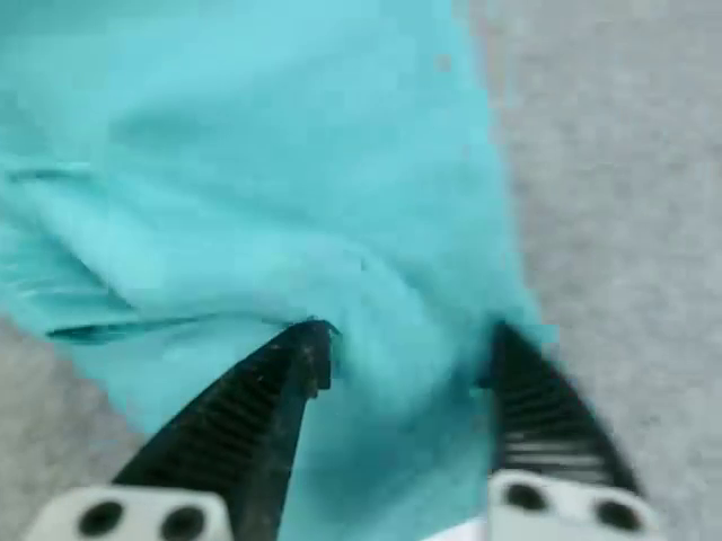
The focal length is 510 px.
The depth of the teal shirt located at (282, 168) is 136 mm.
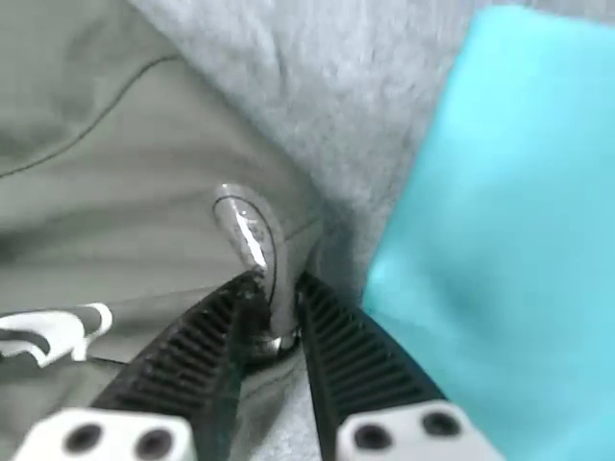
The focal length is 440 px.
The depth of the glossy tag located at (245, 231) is 135 mm.
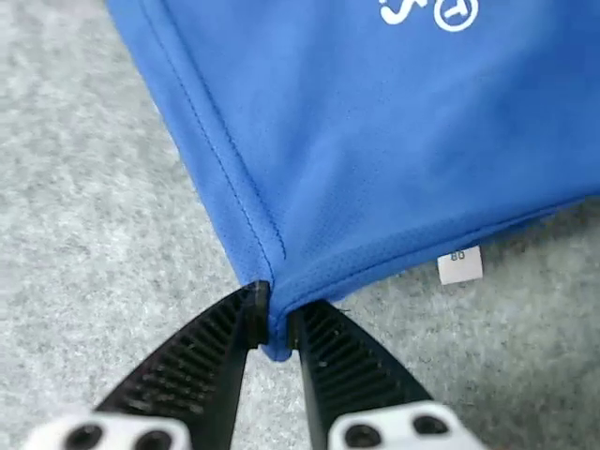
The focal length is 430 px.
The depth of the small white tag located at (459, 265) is 140 mm.
